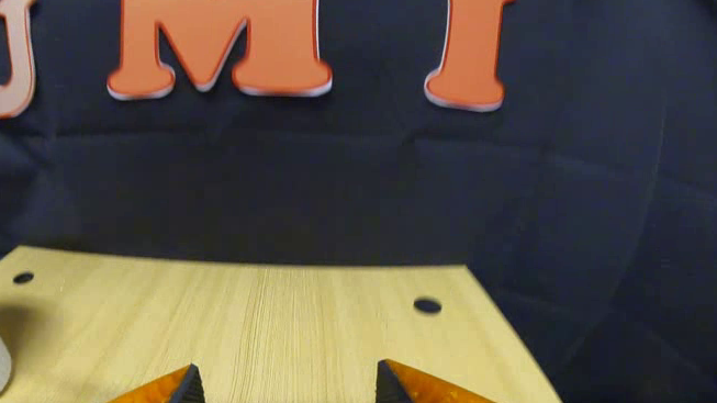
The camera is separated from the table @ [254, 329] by 45 centimetres.
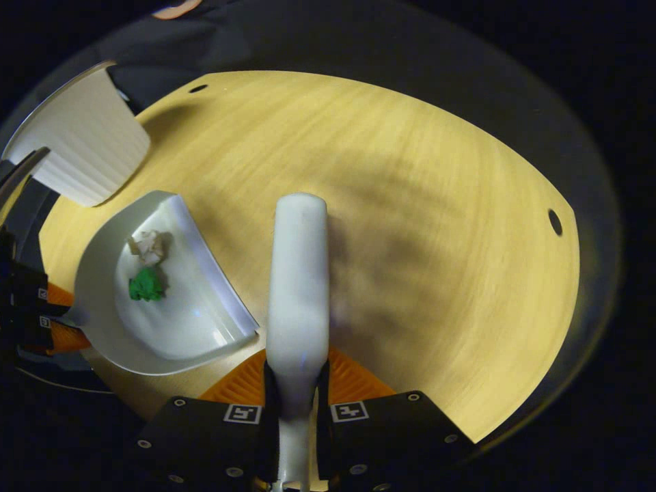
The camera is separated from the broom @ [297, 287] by 12 centimetres.
